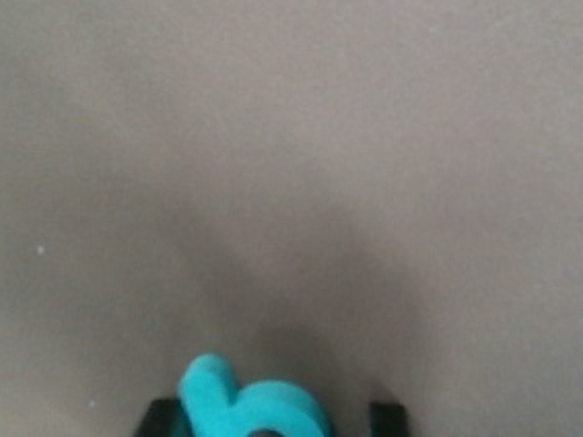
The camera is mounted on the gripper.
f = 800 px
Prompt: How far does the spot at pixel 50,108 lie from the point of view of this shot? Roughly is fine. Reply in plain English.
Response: I'd estimate 0.15 meters.

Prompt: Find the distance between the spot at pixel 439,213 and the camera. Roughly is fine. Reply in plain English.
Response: About 0.15 meters.

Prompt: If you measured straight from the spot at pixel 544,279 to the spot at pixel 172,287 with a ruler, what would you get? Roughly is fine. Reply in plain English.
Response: Approximately 0.07 meters.

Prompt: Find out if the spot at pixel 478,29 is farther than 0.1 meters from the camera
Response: yes

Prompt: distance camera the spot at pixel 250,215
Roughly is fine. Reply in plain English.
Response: Maybe 0.15 meters.

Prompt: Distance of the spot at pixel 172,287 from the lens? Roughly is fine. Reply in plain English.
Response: Maybe 0.16 meters.

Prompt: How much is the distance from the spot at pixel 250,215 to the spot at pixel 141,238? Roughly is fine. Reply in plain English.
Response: It's about 0.02 meters.

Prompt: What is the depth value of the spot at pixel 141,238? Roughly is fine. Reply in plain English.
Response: It's about 0.16 meters away.

